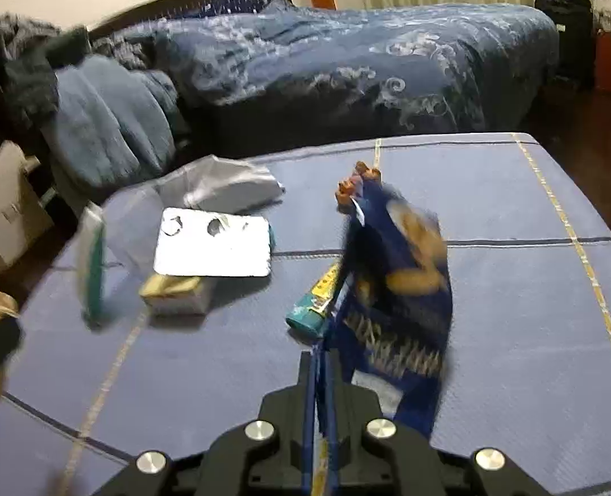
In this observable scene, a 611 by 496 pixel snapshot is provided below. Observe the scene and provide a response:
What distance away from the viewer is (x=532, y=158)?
0.286 m

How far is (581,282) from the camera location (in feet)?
0.554

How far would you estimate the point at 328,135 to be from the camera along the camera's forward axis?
574mm

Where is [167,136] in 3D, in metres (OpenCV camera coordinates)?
(-0.318, -0.262, 0.738)

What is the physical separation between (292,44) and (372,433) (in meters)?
0.881

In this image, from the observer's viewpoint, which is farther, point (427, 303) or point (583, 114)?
point (583, 114)

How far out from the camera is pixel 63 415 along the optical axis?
18.6 cm

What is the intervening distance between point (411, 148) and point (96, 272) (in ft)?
1.052

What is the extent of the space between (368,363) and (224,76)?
0.737 m

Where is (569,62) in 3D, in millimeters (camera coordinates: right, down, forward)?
(1831, -1372, 1682)

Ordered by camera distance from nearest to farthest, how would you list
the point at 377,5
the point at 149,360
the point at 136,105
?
the point at 149,360 < the point at 136,105 < the point at 377,5

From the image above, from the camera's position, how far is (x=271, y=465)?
65 mm

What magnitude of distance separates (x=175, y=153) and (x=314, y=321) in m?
0.714

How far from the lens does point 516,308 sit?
17.1cm

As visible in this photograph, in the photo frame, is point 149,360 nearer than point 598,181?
Yes

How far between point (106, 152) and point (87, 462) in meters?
0.632

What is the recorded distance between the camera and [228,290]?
244mm

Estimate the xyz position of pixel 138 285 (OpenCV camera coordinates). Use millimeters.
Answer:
(-146, 31, 278)

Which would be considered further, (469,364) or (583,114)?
(583,114)

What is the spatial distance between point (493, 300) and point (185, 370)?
0.190 m

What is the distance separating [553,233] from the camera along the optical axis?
0.675 ft

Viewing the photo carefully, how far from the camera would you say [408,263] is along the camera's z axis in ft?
0.468

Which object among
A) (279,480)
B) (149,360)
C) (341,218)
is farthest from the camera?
(341,218)
